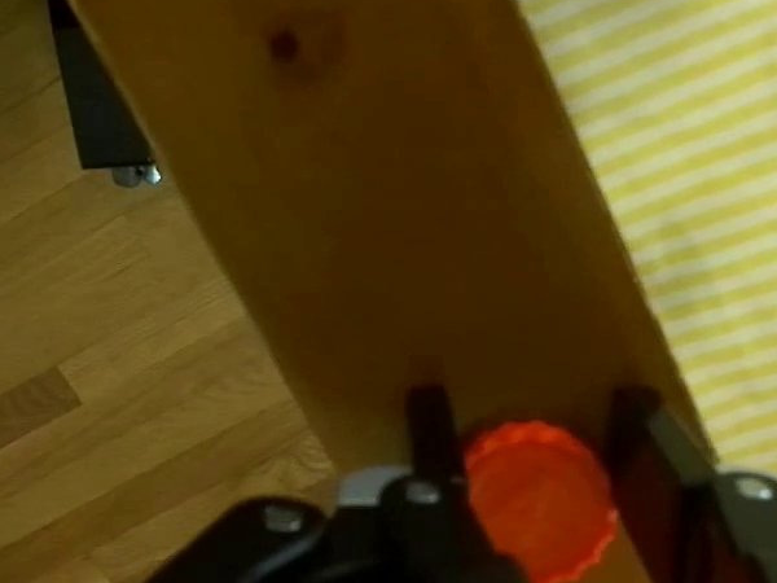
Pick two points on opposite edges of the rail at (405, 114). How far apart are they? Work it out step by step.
Actual size: about 6.3 cm
Edges: (202, 230), (534, 41)
Size in pixels = sqrt((534 - 202)^2 + (230 - 41)^2) = 382 px
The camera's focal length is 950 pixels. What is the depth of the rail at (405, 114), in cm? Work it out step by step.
Depth = focal length * actual size / size in pixels = 950 * 6.3 / 382 = 15.7 cm
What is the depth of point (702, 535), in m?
0.127
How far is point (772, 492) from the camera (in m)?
0.127
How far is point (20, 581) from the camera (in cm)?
121.0
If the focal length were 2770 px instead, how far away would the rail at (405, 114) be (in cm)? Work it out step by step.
Depth = focal length * actual size / size in pixels = 2770 * 6.3 / 382 = 45.7 cm
